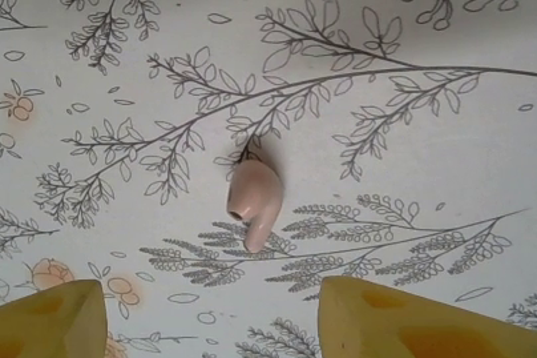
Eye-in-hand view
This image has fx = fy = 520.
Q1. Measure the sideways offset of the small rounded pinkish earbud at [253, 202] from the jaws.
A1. Right: 1.1 cm.

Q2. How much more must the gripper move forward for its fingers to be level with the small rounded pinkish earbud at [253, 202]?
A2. Approximately 4.2 cm.

